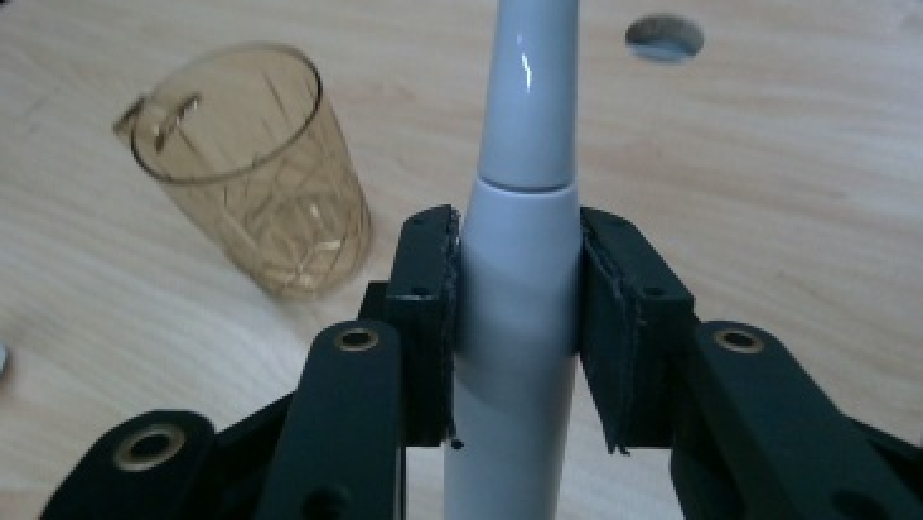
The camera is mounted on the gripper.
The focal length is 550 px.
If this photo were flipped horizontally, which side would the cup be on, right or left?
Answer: Right.
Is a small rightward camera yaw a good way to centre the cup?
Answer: No.
